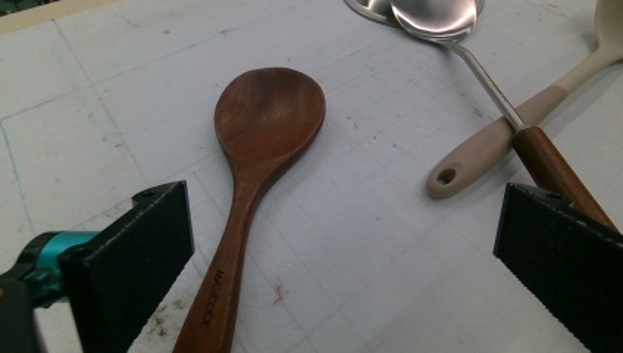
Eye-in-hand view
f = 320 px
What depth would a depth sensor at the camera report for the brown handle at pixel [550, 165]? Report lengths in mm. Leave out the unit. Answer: 168
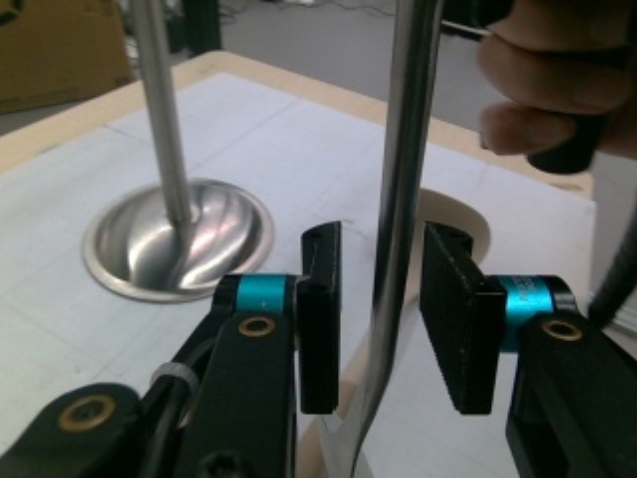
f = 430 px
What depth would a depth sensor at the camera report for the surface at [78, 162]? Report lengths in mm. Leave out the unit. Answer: 426
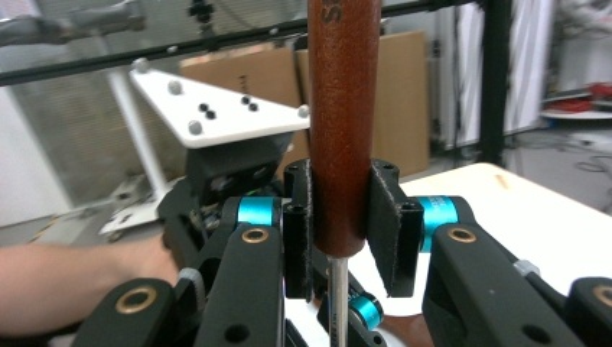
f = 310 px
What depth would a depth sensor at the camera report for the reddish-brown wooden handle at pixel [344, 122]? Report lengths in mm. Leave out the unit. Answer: 88
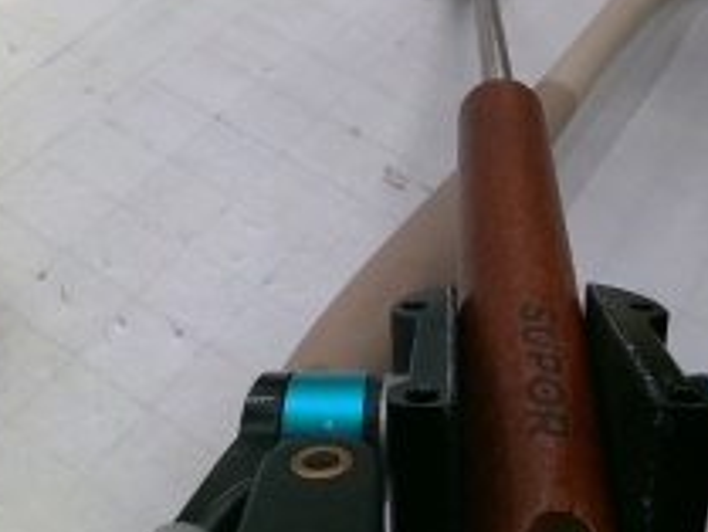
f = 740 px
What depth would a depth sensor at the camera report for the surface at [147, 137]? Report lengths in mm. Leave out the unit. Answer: 224
